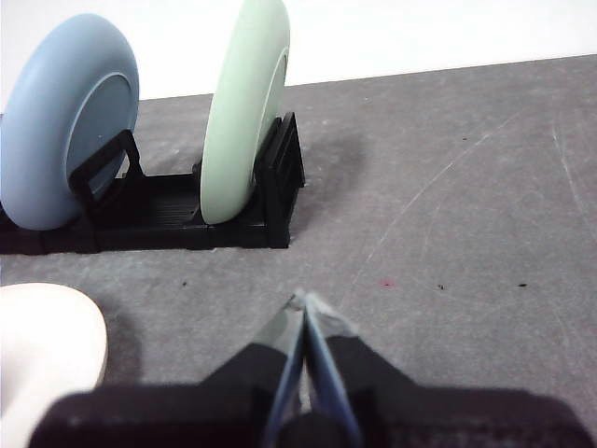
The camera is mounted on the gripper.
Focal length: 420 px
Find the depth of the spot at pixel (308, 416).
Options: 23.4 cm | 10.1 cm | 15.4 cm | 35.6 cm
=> 10.1 cm
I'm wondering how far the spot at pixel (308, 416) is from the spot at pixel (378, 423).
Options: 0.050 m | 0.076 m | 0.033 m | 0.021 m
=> 0.050 m
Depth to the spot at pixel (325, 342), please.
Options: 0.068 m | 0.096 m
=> 0.096 m
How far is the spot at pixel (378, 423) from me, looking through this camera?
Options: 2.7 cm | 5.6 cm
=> 5.6 cm
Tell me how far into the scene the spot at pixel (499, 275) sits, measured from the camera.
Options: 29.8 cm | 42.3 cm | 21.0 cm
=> 29.8 cm
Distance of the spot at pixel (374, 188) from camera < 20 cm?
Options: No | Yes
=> No
